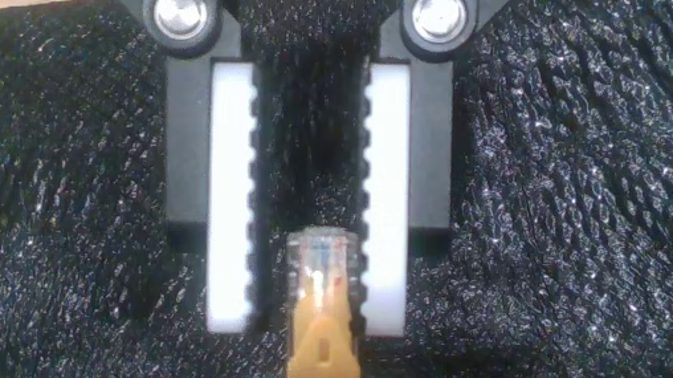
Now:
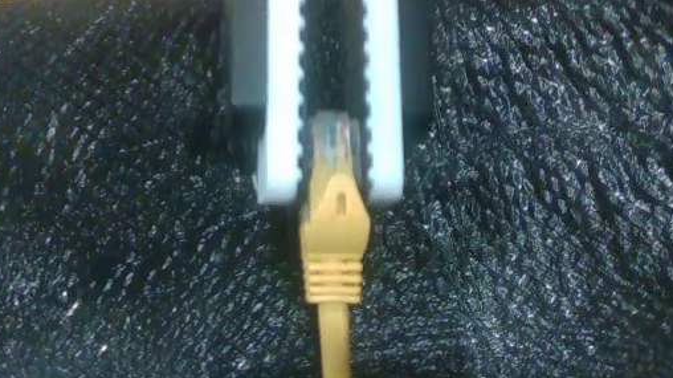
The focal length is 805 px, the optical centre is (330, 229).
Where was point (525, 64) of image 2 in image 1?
[605, 62]
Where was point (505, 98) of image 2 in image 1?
[583, 100]
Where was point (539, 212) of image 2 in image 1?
[622, 225]
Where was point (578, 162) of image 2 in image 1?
[665, 170]
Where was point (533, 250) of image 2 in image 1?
[615, 266]
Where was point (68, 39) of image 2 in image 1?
[119, 43]
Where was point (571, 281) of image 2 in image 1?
[658, 302]
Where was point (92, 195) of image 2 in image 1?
[143, 206]
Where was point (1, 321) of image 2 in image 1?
[53, 338]
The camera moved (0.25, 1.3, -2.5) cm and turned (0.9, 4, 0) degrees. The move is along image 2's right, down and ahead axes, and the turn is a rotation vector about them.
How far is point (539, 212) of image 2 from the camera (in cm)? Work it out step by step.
In image 1: (622, 225)
Lens distortion: small
With the camera's turn undone = (622, 225) rotated by (-0.9, -4, 0) degrees = (560, 238)
Parallax in y = 238 − 212 = 26 px
Pixels from centre = 238 − 229 = 9 px
Depth = (focal length × move down − pixels from centre × move ahead) ÷ parallax = (805 × 1.3 − 9 × (-2.5)) ÷ 26 = (1046.5 − (-22.5)) ÷ 26 = 1069 ÷ 26 = 41.1 cm
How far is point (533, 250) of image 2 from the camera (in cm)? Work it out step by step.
In image 1: (615, 266)
Lens distortion: small
With the camera's turn undone = (615, 266) rotated by (-0.9, -4, 0) degrees = (553, 278)
Parallax in y = 278 − 250 = 28 px
Pixels from centre = 278 − 229 = 49 px
Depth = (focal length × move down − pixels from centre × move ahead) ÷ parallax = (805 × 1.3 − 49 × (-2.5)) ÷ 28 = (1046.5 − (-122.5)) ÷ 28 = 1169 ÷ 28 = 41.8 cm
